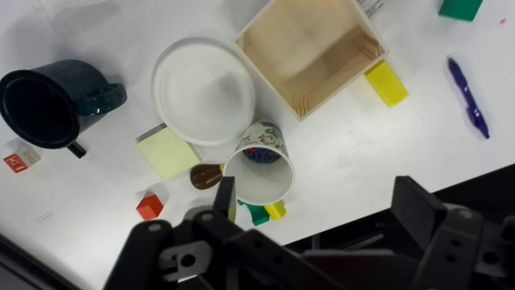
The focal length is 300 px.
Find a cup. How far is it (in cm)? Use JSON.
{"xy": [49, 120], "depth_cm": 40.4}
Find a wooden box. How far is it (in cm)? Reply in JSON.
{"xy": [310, 43], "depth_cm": 38.8}
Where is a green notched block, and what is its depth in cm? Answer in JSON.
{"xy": [465, 12], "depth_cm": 33.2}
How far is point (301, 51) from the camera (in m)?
0.39
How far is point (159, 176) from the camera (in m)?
0.51
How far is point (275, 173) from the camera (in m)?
0.41
